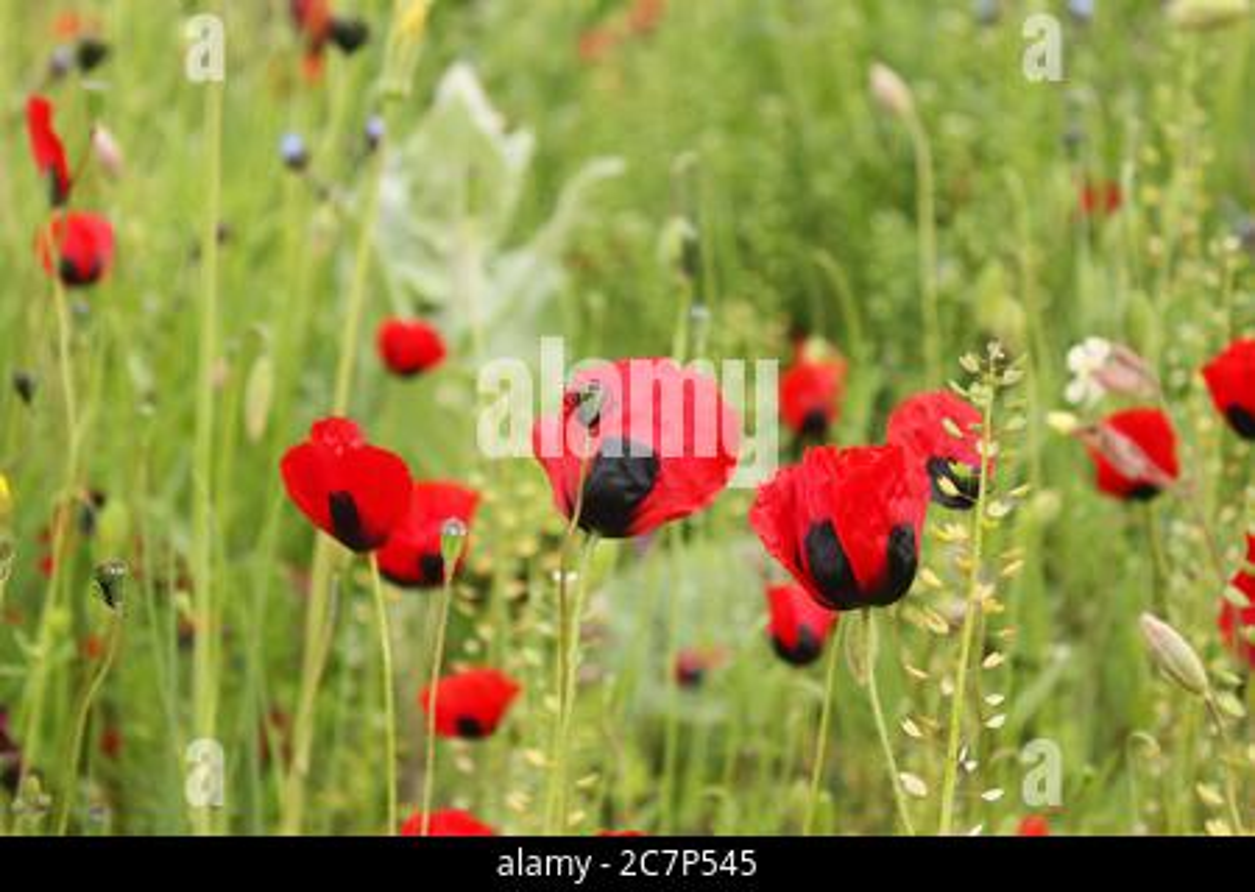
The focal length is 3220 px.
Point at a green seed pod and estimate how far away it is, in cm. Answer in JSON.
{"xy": [1175, 656], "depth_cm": 93.4}
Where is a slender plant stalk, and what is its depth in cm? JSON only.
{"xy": [204, 452], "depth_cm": 111.7}
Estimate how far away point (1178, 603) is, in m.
1.224
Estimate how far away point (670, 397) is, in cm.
93.5
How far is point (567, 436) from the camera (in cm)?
93.0
